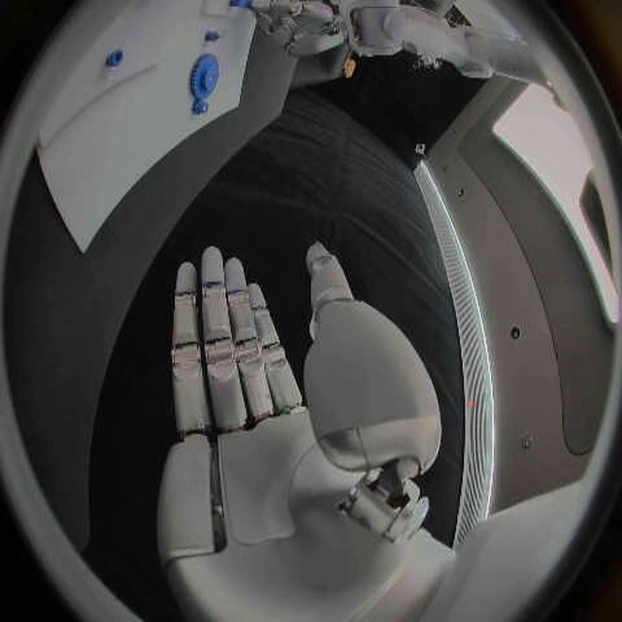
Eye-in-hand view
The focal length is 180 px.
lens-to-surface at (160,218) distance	22 centimeters
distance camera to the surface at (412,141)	208 centimeters
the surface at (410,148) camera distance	215 centimeters
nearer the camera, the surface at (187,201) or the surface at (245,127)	the surface at (187,201)
